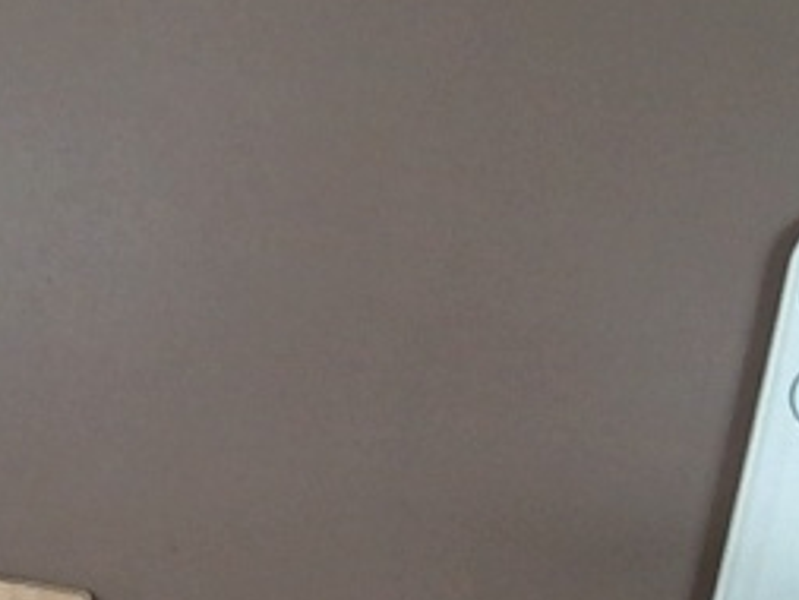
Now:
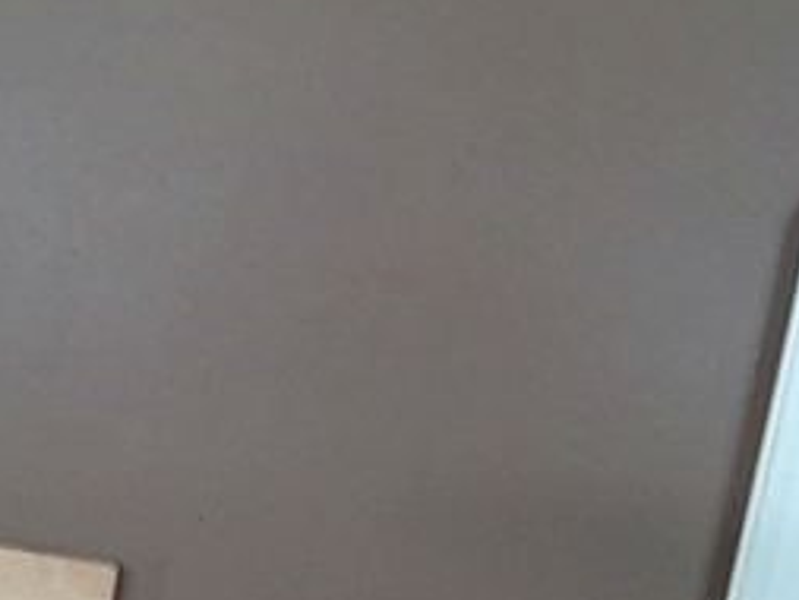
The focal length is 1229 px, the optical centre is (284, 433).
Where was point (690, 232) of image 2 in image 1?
[669, 262]
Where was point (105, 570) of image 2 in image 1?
[78, 599]
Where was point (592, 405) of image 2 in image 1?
[569, 437]
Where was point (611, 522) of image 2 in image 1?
[588, 555]
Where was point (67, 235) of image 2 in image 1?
[42, 262]
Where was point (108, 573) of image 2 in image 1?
out of view
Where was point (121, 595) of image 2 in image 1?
out of view
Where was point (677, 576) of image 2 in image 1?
out of view
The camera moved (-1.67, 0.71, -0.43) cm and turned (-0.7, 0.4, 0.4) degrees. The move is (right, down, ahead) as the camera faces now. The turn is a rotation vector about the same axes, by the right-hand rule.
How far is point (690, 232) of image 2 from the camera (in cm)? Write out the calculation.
Match in image 1: (669, 262)
Lens distortion: small
Without the rotation = (669, 262) rotated by (0.7, -0.4, -0.4) degrees = (659, 244)
Parallax in x = 659 - 690 = -31 px
Pixels from centre = 659 - 284 = 375 px
Depth = (focal length * move right - pixels from centre * move ahead) / parallax = (1229 * (-1.67) - 375 * (-0.43)) / (-31) = (-2052.43 - (-161.25)) / (-31) = -1891.18 / (-31) = 61.0 cm
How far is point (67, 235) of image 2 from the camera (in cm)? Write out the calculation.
Match in image 1: (42, 262)
Lens distortion: small
Without the rotation = (42, 262) rotated by (0.7, -0.4, -0.4) degrees = (31, 248)
Parallax in x = 31 - 67 = -36 px
Pixels from centre = 31 - 284 = -253 px
Depth = (focal length * move right - pixels from centre * move ahead) / parallax = (1229 * (-1.67) - (-253) * (-0.43)) / (-36) = (-2052.43 - 108.79) / (-36) = -2161.22 / (-36) = 60.0 cm
